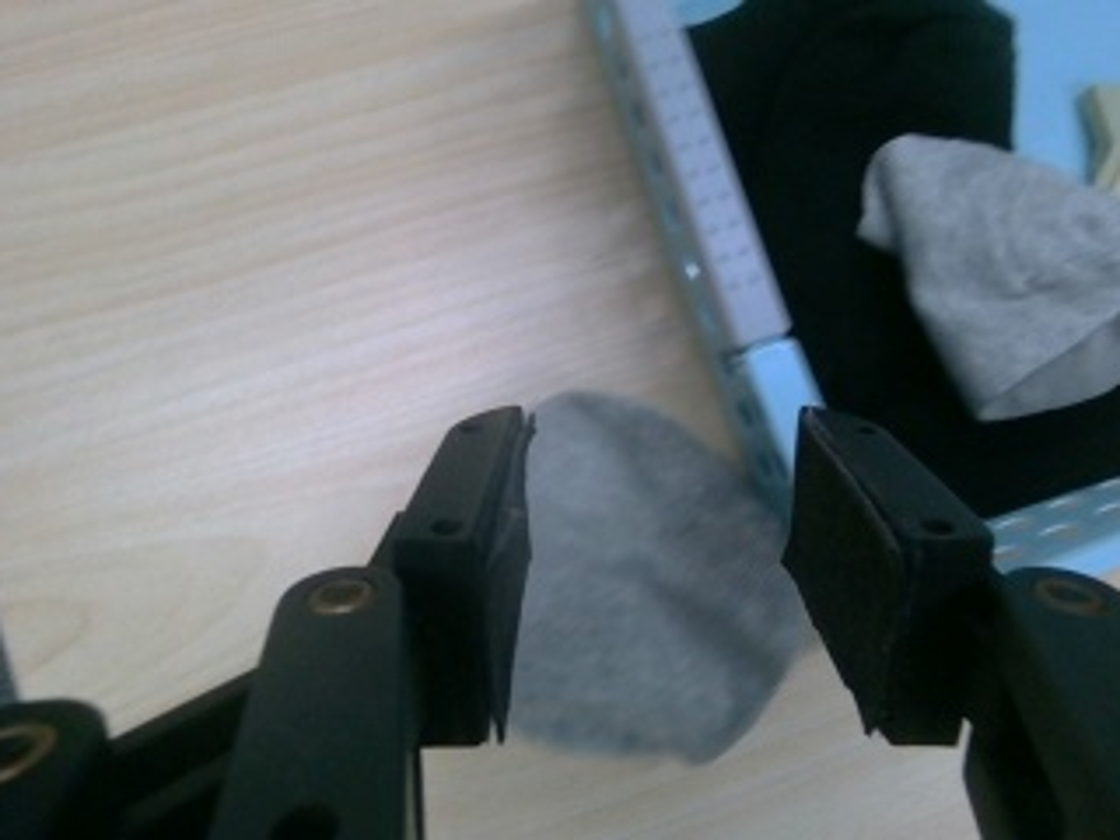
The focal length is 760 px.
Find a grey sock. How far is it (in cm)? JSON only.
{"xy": [663, 610], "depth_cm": 22.0}
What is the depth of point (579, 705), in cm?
21.7
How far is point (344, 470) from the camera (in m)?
0.218
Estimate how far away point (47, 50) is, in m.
0.218
